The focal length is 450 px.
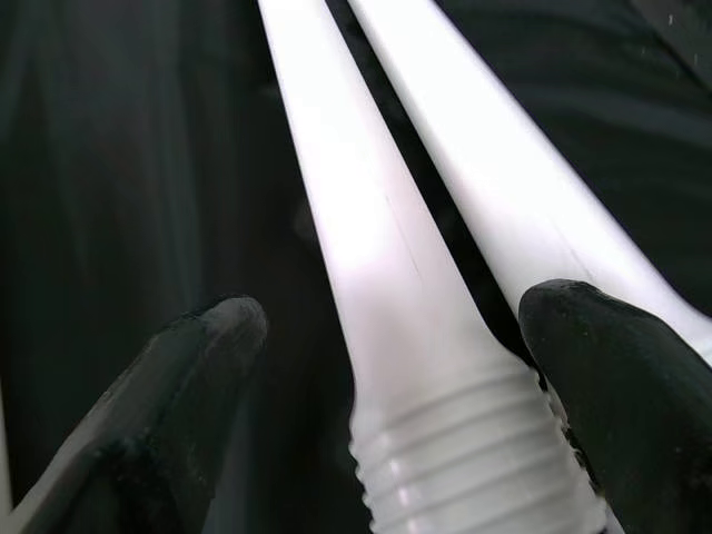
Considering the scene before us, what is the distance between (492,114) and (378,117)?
0.042 metres

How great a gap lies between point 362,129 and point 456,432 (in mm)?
109

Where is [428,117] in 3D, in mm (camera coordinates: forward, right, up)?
(170, 27, 54)

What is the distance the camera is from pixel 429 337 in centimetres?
11.7

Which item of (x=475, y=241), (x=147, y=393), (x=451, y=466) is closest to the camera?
(x=147, y=393)

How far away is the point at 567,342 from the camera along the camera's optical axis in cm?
8.3

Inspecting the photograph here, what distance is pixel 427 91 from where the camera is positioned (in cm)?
17.5

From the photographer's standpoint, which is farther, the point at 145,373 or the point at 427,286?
the point at 427,286

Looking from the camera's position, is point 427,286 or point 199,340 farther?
point 427,286

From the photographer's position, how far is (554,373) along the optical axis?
0.088m

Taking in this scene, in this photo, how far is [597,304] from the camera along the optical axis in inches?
3.15

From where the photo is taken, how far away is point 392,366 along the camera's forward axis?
11.6 cm

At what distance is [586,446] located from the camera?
7.7 centimetres

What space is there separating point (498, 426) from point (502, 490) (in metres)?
0.013

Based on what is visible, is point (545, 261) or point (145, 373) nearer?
point (145, 373)

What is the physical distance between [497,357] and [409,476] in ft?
0.116

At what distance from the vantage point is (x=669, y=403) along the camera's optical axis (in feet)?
0.198

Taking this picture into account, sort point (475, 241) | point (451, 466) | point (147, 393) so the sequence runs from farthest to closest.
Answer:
point (475, 241) > point (451, 466) > point (147, 393)

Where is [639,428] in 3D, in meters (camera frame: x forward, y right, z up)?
(0.065, 0.040, -0.024)

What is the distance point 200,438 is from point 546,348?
6.7cm

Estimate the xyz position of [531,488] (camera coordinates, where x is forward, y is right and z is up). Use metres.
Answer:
(0.095, 0.036, -0.048)

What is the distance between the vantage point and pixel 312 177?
16.1cm
